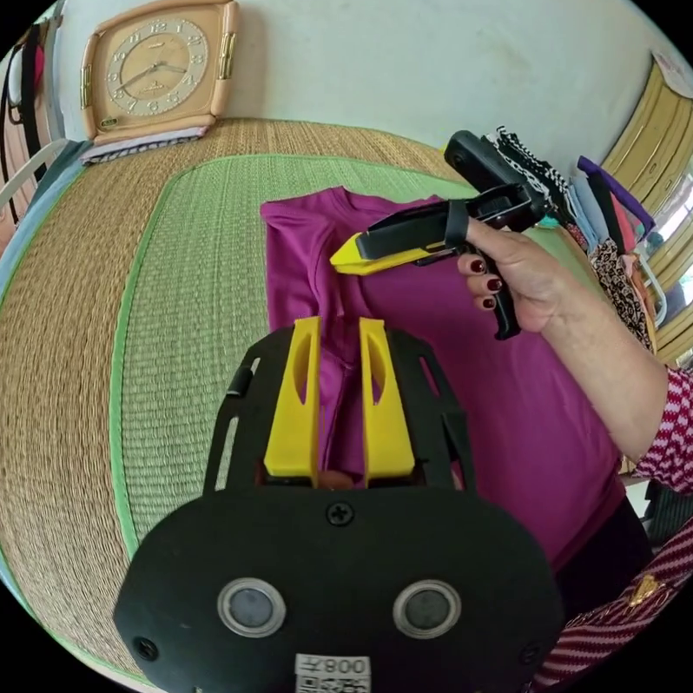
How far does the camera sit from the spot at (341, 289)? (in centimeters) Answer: About 27.0 cm.
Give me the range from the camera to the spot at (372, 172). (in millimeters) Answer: The depth is 440 mm.
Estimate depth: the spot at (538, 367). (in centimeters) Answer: Depth: 31.9 cm.
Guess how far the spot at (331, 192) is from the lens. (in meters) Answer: 0.347 m from the camera.
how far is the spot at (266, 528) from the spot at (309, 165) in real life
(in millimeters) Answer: Roughly 539 mm.
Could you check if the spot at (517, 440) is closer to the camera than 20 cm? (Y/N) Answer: N.
